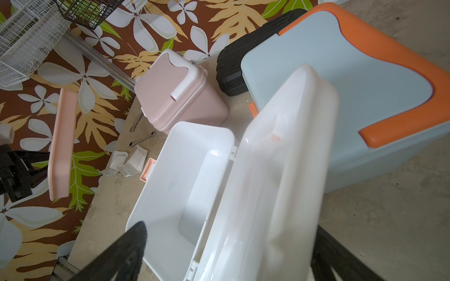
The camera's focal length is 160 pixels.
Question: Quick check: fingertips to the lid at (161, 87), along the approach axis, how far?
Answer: The lid at (161, 87): 31.2 cm.

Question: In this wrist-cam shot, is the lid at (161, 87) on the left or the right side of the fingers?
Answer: Left, no doubt.

